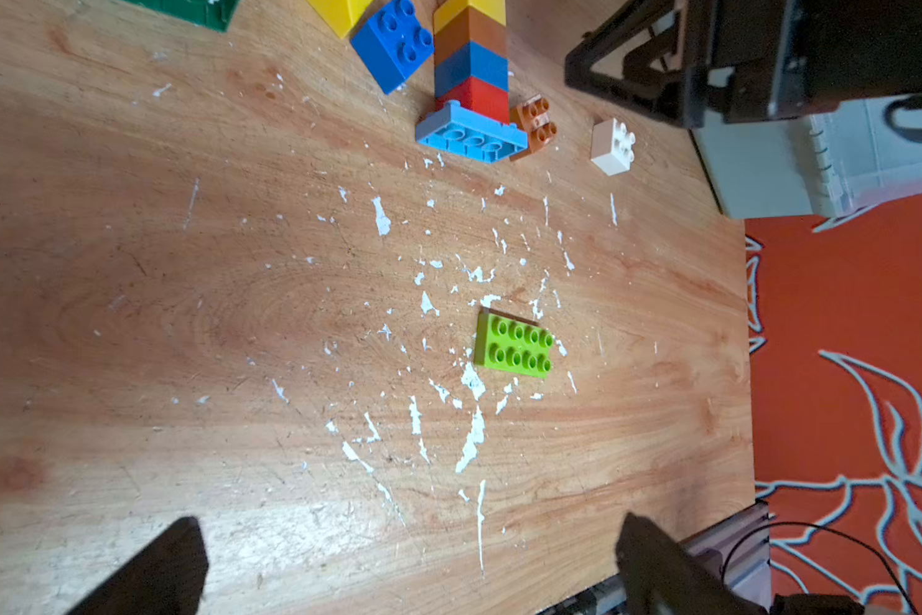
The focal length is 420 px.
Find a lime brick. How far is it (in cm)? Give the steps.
Pixel: (511, 343)
Endpoints: (509, 371), (519, 321)
Apparent size = √((519 − 509)² + (371 − 321)²) = 51 px
Actual size ≈ 3.1 cm
Depth = focal length × actual size / apparent size = 420 × 3.1 / 51 = 25.5 cm
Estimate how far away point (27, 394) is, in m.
0.140
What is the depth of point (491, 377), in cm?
27.4
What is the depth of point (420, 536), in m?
0.232
